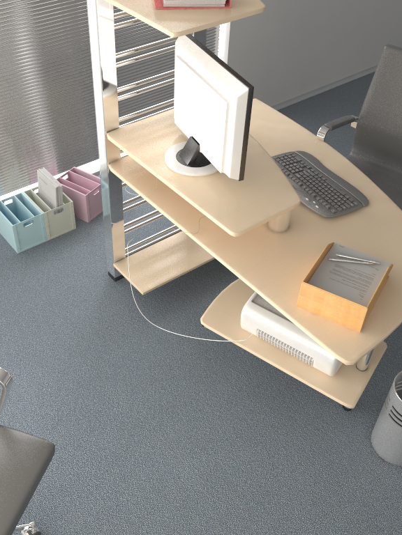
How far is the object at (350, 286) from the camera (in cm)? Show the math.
Edges: (309, 270), (377, 299)
Real size ~ 25.2 cm
Apparent size = sqrt((377 - 309)**2 + (299 - 270)**2) = 74 px
Focal length ~ 620 px
Depth = focal length * real size / apparent size = 620 * 25.2 / 74 = 211.1 cm
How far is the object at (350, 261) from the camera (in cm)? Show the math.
Edges: (330, 258), (379, 264)
Real size ~ 17.4 cm
Apparent size = sqrt((379 - 330)**2 + (264 - 258)**2) = 49 px
Depth = focal length * real size / apparent size = 620 * 17.4 / 49 = 220.2 cm
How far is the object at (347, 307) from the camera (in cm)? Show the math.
Edges: (297, 302), (375, 302)
Real size ~ 27.4 cm
Apparent size = 375 - 297 = 78 px
Depth = focal length * real size / apparent size = 620 * 27.4 / 78 = 217.8 cm
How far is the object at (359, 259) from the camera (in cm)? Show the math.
Edges: (336, 255), (380, 264)
Real size ~ 16.0 cm
Apparent size = sqrt((380 - 336)**2 + (264 - 255)**2) = 45 px
Depth = focal length * real size / apparent size = 620 * 16.0 / 45 = 220.4 cm
